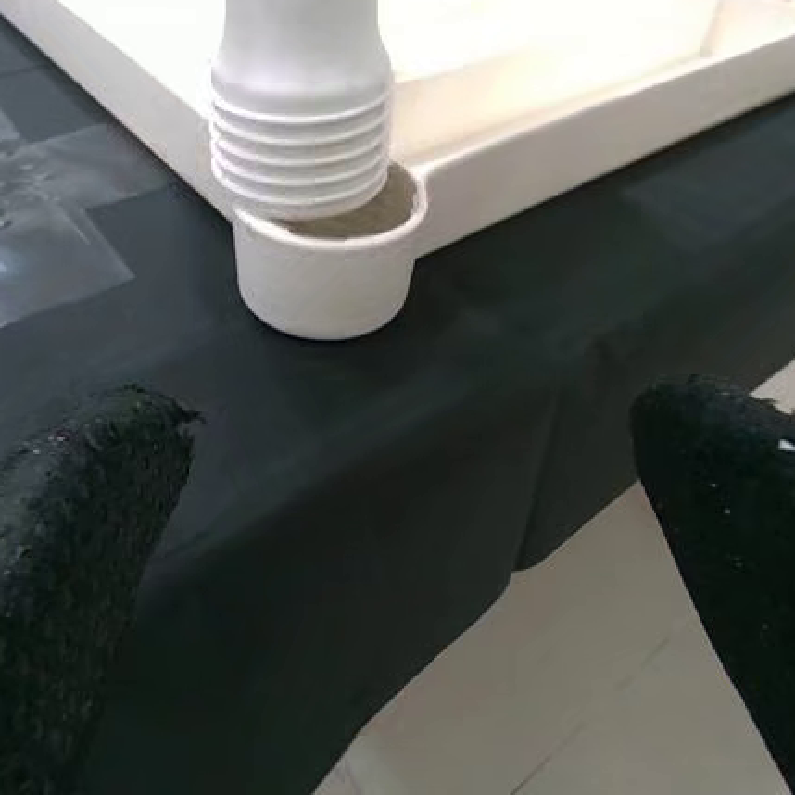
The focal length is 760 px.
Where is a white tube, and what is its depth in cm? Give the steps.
Pixel: (301, 67)
Opposite edges: (215, 62), (388, 62)
Size in the image = 388 − 215 = 173 px
Physical size ≈ 4.3 cm
Distance from the camera = focal length × physical size / size in the image = 760 × 4.3 / 173 = 18.9 cm
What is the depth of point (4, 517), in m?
0.065
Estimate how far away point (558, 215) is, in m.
0.283
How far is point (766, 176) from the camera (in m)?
0.317
